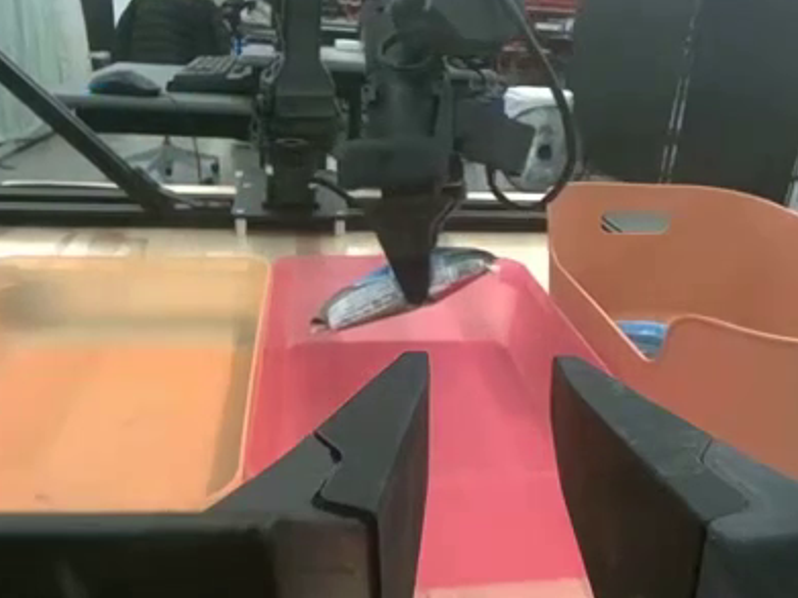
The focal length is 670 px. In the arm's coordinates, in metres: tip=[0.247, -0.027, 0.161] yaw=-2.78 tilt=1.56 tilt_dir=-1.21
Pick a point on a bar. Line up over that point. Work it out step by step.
Bar: pixel (368, 301)
Spot straight below the gripper: below the image
Error right in the image ≈ -0.037 m
Error up in the image ≈ 0.324 m
Image right, in the arm's axes = (cos(yaw), sin(yaw)) = (cos(-2.78), sin(-2.78)) = (-0.935, -0.354)
Image up, in the arm's axes = (-sin(yaw), cos(yaw)) = (0.354, -0.935)
Move = error right · image right + error up · image up = -0.037 · (-0.935, -0.354) + 0.324 · (0.354, -0.935) = (0.149, -0.290) m
Target = tip + move = (0.247, -0.027) + (0.149, -0.290) = (0.396, -0.317) m
Length of the move = √(0.149² + (-0.290)²) = 0.326 m
Already lined up (within 0.02 m)? 0.326 ≥ 0.02, so no
